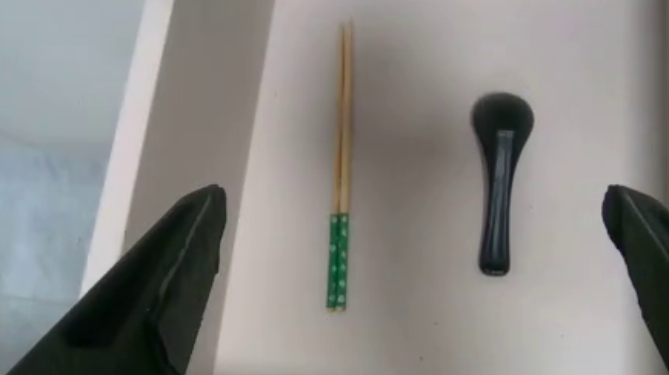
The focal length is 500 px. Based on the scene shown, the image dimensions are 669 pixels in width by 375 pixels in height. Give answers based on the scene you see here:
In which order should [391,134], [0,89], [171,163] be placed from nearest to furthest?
[171,163] → [391,134] → [0,89]

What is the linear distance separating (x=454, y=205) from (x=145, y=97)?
0.758ft

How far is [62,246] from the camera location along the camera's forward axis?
0.912 meters

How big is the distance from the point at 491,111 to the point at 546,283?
13.8 centimetres

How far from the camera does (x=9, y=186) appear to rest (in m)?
0.976

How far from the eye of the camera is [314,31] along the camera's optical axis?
0.434 m

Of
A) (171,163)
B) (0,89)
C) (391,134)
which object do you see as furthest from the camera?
(0,89)

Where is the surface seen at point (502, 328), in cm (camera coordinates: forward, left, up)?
(36.4, -12.7, -10.6)

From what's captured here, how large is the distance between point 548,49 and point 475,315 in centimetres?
22.0

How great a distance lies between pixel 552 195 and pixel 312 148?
0.636 ft

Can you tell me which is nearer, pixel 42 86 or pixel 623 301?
pixel 623 301

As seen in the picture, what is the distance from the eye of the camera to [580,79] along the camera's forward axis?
1.262 ft

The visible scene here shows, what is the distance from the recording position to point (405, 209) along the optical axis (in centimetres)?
39.5

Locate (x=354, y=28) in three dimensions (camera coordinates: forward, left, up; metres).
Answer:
(0.429, -0.018, 0.135)

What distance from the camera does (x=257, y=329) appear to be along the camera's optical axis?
15.38 inches

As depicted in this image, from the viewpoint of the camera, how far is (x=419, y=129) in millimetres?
404

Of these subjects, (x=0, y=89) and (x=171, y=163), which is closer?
(x=171, y=163)

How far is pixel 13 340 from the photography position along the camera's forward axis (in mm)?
876

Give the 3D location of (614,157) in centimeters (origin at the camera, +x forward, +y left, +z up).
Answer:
(36.9, -21.7, 2.4)

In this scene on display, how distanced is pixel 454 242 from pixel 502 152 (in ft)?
0.254

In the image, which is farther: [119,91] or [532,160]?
[119,91]

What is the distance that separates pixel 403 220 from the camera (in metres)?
0.393

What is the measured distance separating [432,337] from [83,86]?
15.54 inches
